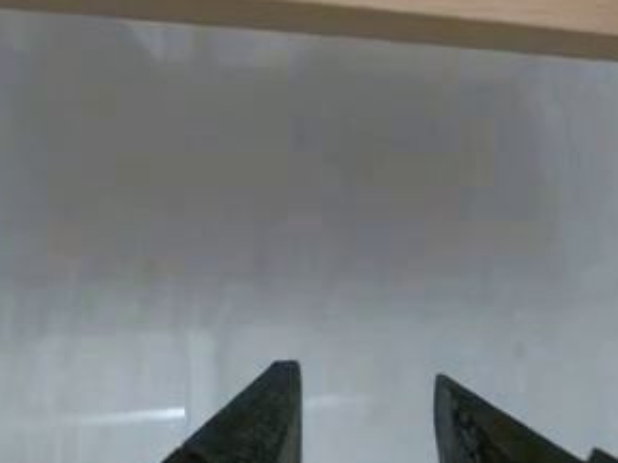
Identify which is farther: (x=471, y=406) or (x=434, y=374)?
(x=434, y=374)

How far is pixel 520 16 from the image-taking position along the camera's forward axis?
0.619 feet

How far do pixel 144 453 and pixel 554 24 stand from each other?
0.639 ft

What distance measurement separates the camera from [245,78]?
0.335m

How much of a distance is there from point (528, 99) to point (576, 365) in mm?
148

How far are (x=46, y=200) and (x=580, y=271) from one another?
0.252 metres

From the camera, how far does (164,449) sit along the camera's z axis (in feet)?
0.829

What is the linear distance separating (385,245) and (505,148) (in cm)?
9.5

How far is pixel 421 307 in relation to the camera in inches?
12.25

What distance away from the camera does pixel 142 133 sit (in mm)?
306

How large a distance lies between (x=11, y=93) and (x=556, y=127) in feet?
0.902

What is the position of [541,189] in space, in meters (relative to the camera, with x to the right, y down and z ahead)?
(0.119, -0.021, 0.362)

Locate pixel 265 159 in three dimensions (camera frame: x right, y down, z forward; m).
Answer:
(-0.020, -0.032, 0.319)

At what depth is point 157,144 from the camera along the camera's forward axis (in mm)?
306

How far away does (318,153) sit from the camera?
330 mm

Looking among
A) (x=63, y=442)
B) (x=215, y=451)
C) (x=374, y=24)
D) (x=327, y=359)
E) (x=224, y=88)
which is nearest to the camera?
(x=215, y=451)

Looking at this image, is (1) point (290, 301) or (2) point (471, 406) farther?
(1) point (290, 301)

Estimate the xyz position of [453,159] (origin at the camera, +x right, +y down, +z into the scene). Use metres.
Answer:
(0.072, -0.035, 0.353)

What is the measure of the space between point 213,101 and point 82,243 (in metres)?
0.092

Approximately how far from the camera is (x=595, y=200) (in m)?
0.371

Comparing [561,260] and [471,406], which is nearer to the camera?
[471,406]

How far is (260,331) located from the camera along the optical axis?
0.284 meters

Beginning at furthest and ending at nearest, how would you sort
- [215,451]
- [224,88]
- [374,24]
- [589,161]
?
[589,161], [224,88], [374,24], [215,451]
